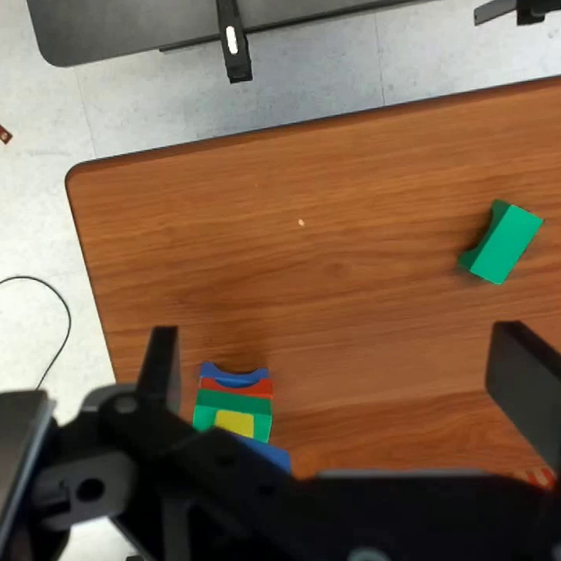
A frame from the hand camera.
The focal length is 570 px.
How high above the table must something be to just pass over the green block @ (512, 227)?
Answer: 32 millimeters
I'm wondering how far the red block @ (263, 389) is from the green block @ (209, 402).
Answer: 56 millimeters
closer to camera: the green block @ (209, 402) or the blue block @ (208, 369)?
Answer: The green block
